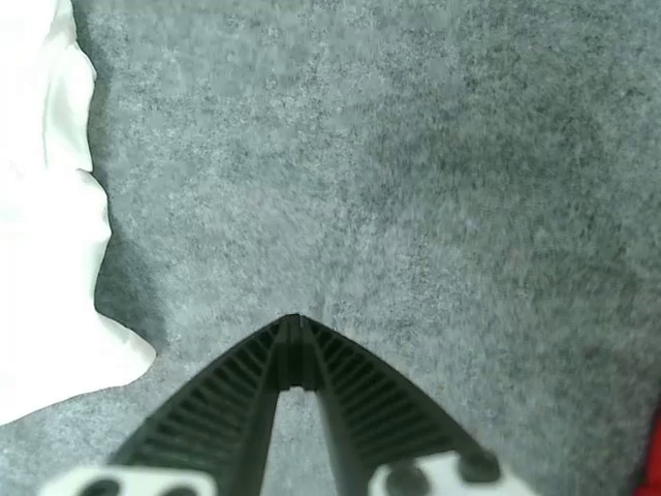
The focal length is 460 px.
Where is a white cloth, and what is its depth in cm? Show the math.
Location: (63, 351)
Edges: (77, 45), (77, 394)
Size in the image = 394 - 45 = 349 px
True size ≈ 16.5 cm
Distance = focal length × true size / size in the image = 460 × 16.5 / 349 = 21.7 cm
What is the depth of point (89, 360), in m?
0.219
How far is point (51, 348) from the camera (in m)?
0.219
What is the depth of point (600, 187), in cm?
21.7
